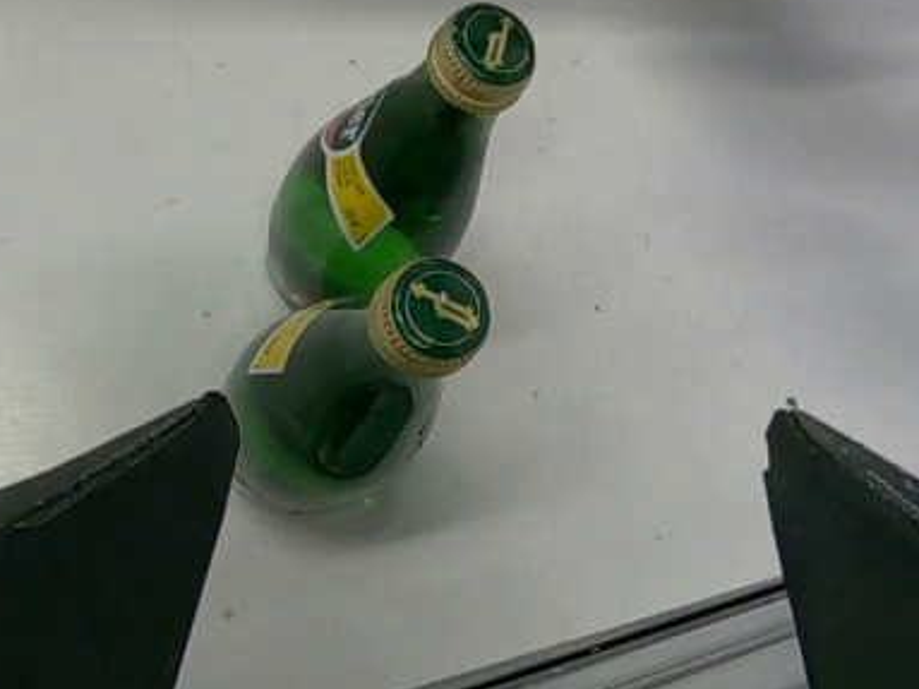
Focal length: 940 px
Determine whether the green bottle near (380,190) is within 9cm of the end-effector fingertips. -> no
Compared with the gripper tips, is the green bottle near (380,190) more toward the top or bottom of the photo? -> top
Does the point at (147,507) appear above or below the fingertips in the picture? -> below
